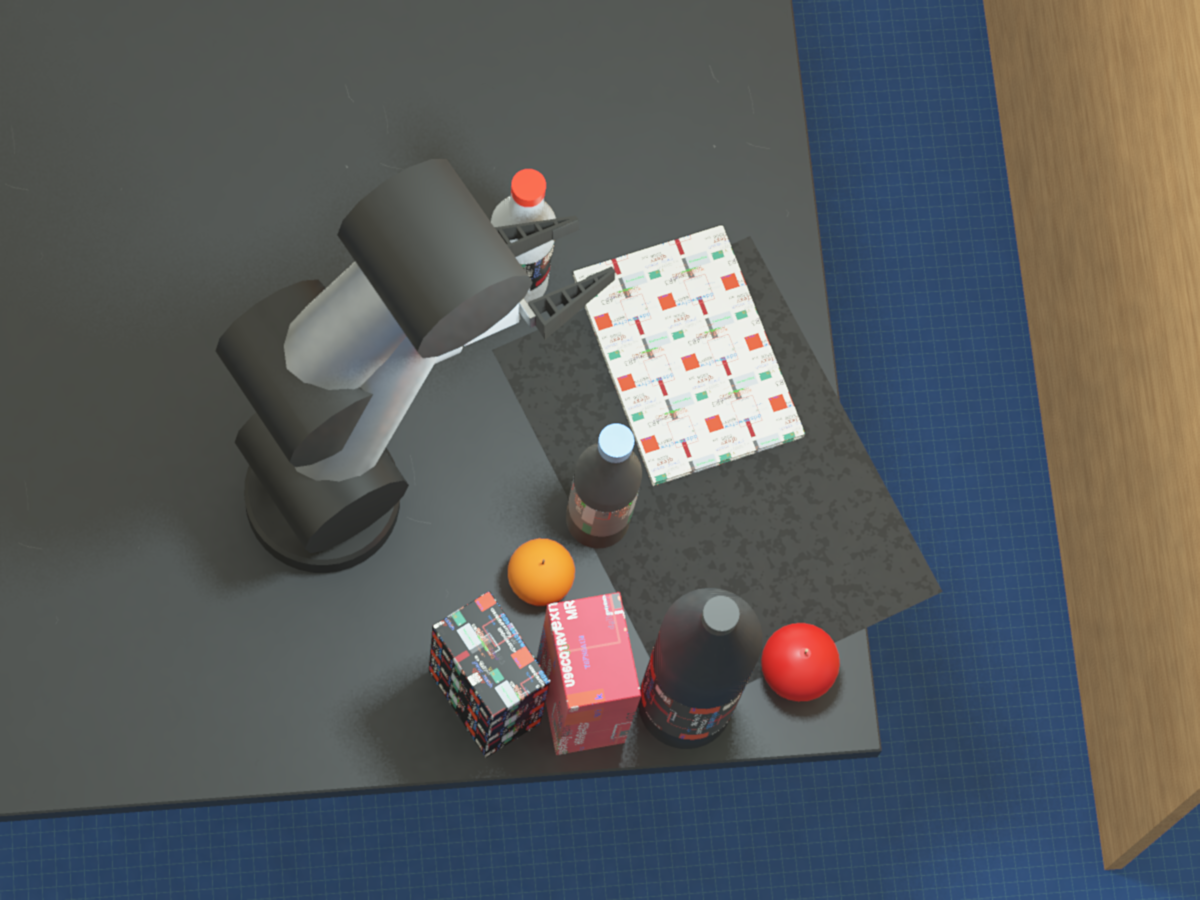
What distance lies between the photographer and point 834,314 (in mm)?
3842

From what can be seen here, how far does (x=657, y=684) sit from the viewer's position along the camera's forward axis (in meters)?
2.836

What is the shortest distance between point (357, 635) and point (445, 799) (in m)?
0.683

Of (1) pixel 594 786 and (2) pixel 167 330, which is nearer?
(2) pixel 167 330

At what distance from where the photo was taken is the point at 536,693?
282.8 centimetres

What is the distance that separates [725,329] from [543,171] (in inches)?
9.38

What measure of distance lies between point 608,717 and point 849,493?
0.363m

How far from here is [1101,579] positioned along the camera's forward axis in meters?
3.585

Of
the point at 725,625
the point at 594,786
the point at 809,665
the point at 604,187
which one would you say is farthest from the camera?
the point at 594,786

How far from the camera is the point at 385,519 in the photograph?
298.3 centimetres

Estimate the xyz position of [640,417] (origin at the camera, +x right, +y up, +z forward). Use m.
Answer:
(0.038, 0.031, 3.057)

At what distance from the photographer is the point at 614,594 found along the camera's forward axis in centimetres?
282.4

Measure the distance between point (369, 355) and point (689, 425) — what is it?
48.5cm

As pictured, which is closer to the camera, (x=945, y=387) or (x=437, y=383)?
(x=437, y=383)

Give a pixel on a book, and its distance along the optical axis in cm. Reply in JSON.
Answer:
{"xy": [690, 356], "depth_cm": 308.0}

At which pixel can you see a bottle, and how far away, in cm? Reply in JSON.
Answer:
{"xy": [699, 667], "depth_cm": 273.6}

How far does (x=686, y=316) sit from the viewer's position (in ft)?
10.145

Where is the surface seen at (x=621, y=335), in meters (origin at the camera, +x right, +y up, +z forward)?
(0.020, 0.109, 3.082)

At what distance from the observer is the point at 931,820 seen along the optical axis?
3660mm
